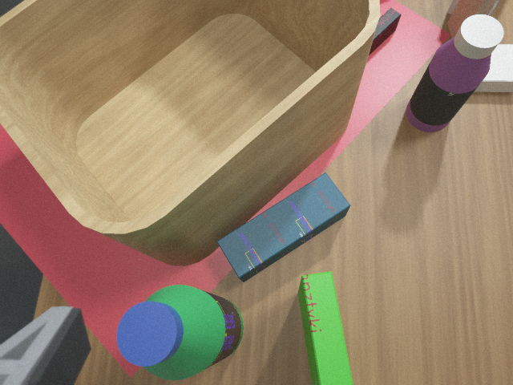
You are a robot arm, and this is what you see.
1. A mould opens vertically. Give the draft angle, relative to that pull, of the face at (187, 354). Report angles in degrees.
23°.
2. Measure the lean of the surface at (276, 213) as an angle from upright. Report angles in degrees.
90°.
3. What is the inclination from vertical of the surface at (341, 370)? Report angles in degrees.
90°.
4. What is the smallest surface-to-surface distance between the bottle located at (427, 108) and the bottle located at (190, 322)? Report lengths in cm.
25 centimeters.
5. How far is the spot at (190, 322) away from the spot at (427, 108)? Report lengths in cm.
29 centimeters.
